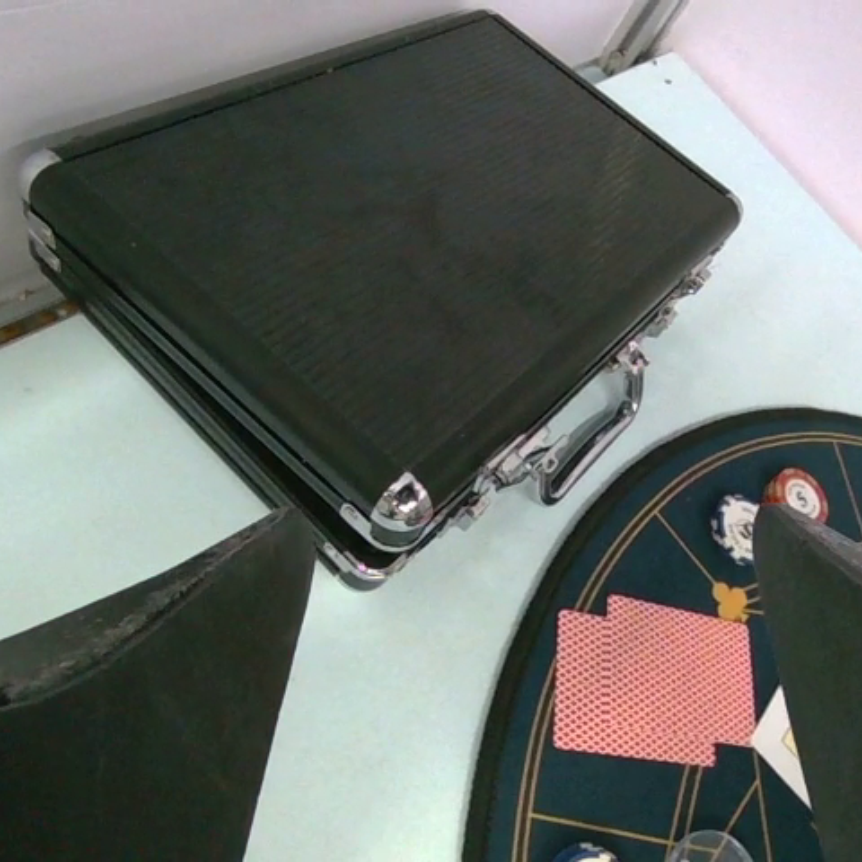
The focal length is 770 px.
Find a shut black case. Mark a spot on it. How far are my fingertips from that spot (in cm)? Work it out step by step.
Where the fingertips would meet: pixel (524, 524), depth: about 14.9 cm
Shut black case: pixel (383, 270), depth: about 31.2 cm
Forward = object depth - fingertip depth = 31.2 - 14.9 = 16.3 cm
Right of the fingertips: about -6.0 cm
Down from the fingertips: about -8.3 cm
Straight-line distance = sqrt(forward^2 + right^2 + down^2) = sqrt(16.3^2 + (-6.0)^2 + (-8.3)^2) = 19.3 cm
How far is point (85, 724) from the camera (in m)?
0.076
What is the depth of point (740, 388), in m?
0.503
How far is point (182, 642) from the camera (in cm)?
9.6
